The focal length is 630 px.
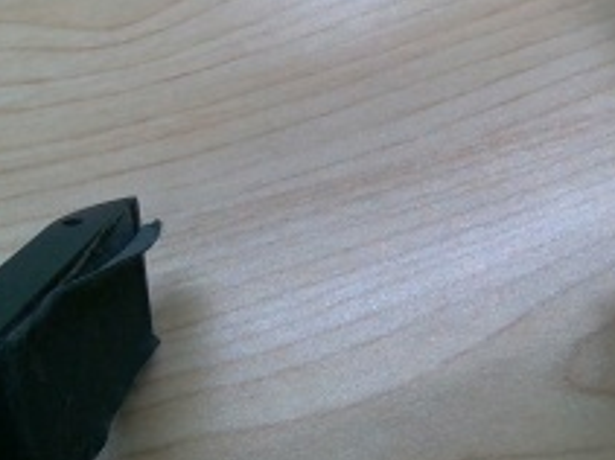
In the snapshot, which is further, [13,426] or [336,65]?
[336,65]

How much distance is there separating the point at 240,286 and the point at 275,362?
14 mm

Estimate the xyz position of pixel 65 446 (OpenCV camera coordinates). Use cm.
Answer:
(-2.7, 2.4, 7.2)

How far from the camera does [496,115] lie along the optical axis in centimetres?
11.9

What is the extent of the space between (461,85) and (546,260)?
39mm

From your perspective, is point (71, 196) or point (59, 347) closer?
point (59, 347)

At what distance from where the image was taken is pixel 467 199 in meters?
0.112

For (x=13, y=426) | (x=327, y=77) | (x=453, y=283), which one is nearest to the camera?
(x=13, y=426)

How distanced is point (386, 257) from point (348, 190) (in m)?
0.015

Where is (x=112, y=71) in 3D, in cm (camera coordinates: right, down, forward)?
(-3.9, -3.2, 12.9)

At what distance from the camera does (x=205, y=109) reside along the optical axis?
0.406 ft

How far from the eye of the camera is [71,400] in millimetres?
73

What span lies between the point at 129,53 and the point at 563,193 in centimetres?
9.0

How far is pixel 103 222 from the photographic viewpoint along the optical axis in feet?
0.281

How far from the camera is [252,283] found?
10.7 centimetres

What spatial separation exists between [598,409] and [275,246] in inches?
2.28

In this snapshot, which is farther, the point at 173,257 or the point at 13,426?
the point at 173,257

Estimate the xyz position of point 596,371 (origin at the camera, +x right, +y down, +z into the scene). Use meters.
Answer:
(0.045, 0.022, 0.097)

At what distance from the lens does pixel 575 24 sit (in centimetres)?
12.8

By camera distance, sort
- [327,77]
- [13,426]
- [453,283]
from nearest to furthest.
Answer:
1. [13,426]
2. [453,283]
3. [327,77]

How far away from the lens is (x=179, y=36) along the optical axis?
5.20 inches

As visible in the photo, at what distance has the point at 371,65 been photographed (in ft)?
0.413

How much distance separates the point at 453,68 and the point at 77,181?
0.075 meters
